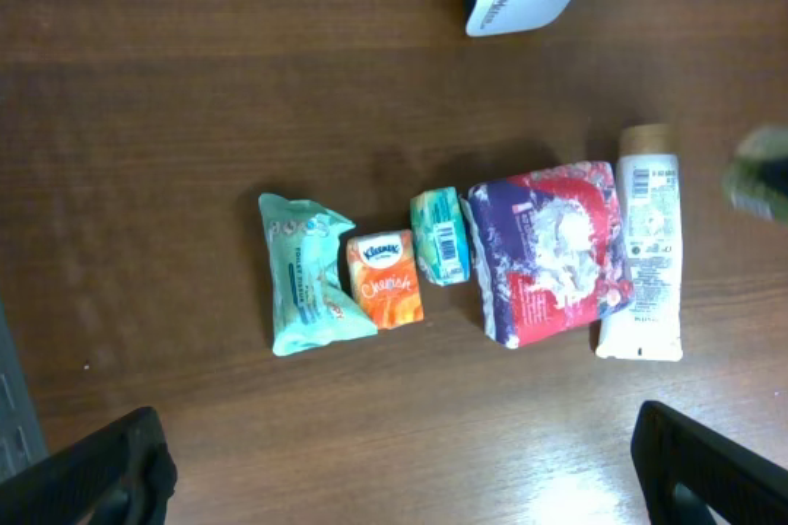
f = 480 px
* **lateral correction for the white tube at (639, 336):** right
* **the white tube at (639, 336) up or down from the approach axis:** down
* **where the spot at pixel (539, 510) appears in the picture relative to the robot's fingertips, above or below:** below
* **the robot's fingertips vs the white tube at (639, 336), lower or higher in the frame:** lower
